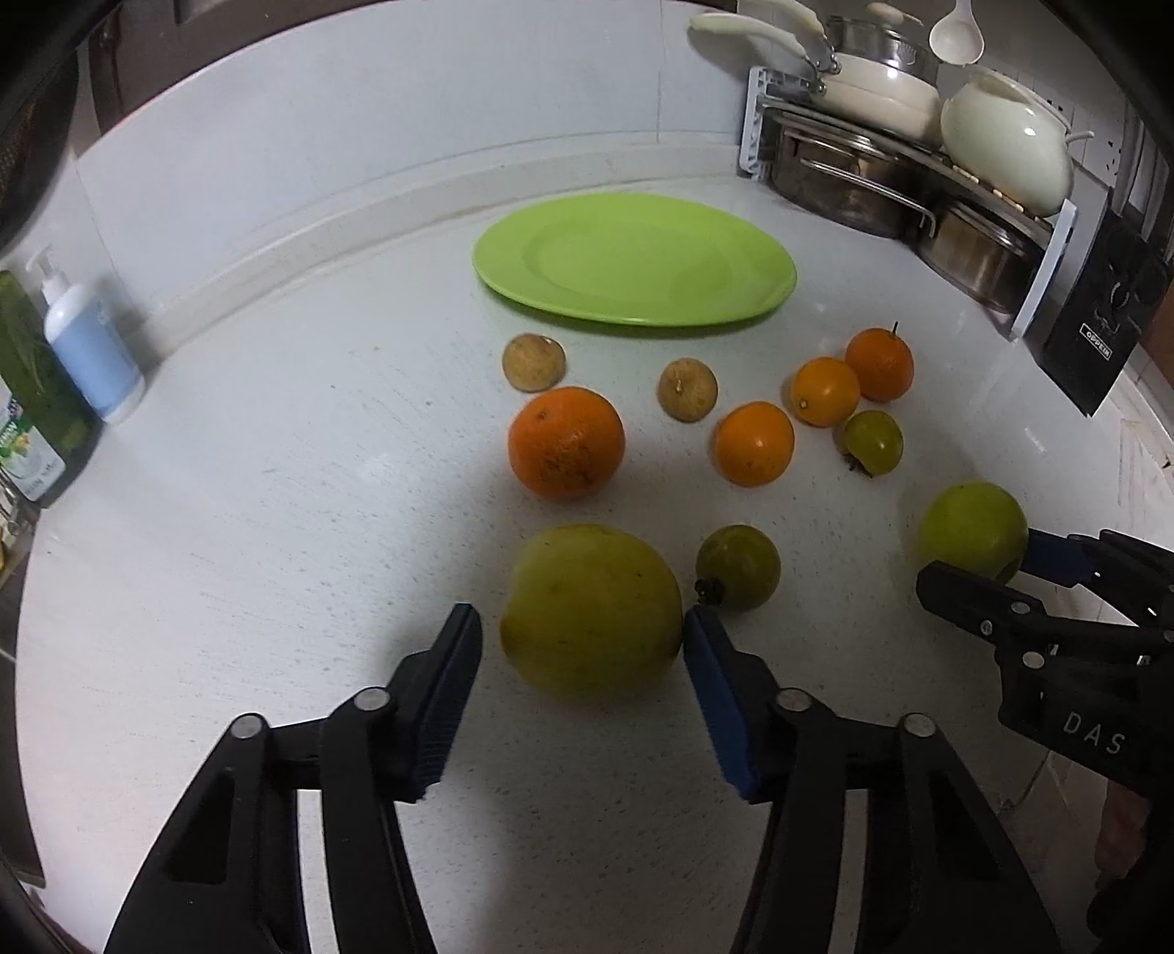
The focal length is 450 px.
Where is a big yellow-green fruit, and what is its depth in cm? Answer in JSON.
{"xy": [593, 614], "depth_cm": 10.1}
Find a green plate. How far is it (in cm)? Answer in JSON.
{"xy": [605, 256], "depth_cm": 28.7}
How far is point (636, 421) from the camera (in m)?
0.20
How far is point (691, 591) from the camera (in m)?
0.15
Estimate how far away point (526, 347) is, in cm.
19.5
